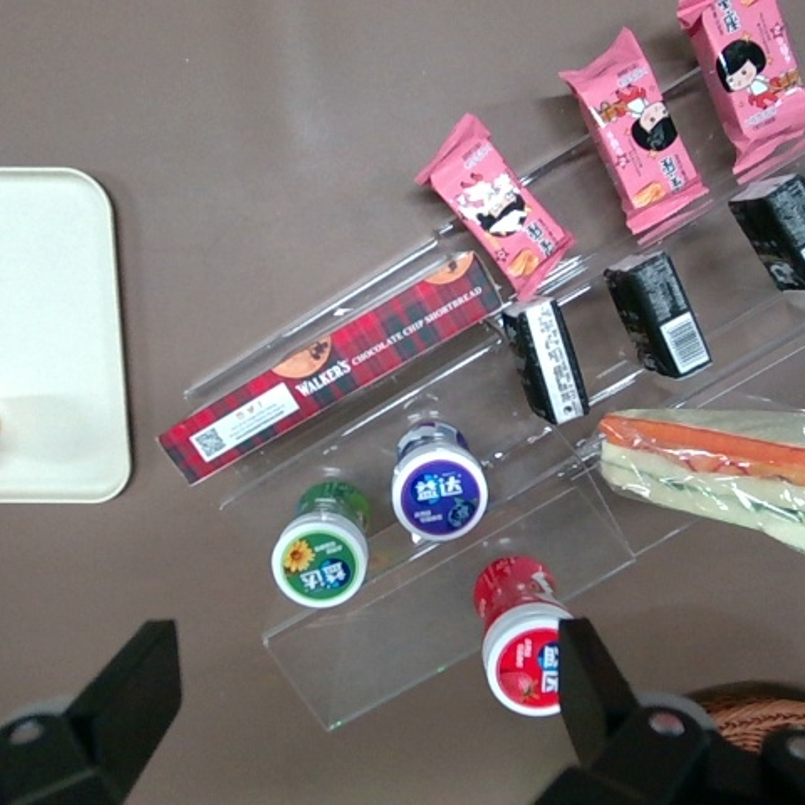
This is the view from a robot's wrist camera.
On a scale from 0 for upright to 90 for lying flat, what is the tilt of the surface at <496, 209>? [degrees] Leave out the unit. 88
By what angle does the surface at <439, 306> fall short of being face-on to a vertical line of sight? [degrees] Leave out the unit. 3
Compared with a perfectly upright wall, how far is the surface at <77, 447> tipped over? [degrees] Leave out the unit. 89
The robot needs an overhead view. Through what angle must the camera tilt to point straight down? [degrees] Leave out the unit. 11
